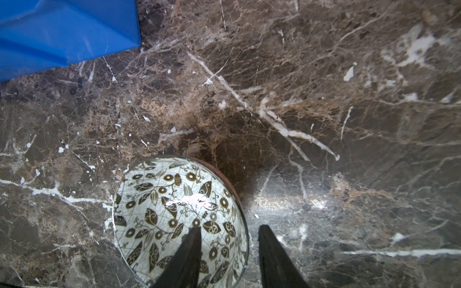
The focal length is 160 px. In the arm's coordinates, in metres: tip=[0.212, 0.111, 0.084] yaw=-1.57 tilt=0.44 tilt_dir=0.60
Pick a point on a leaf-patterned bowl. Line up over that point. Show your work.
Leaf-patterned bowl: pixel (175, 194)
Going straight down, the gripper lands at: (236, 214)
Error right in the picture ≈ -0.077 m
Error up in the picture ≈ -0.011 m (measured in the arm's xy plane; from this camera angle, the point appears above the landing spot)
Picture right, in the arm's axes = (cos(yaw), sin(yaw)) = (cos(-1.57), sin(-1.57)) = (0.001, -1.000)
Picture up, in the arm's axes = (-sin(yaw), cos(yaw)) = (1.000, 0.001)
Move = error right × picture right + error up × picture up = -0.077 × (0.001, -1.000) + (-0.011) × (1.000, 0.001) = (-0.011, 0.077) m
New position = tip + move = (0.212, 0.111) + (-0.011, 0.077) = (0.201, 0.188) m
Length of the move = √((-0.011)² + 0.077²) = 0.078 m
Already lined up (within 0.02 m)? 0.078 ≥ 0.02, so no
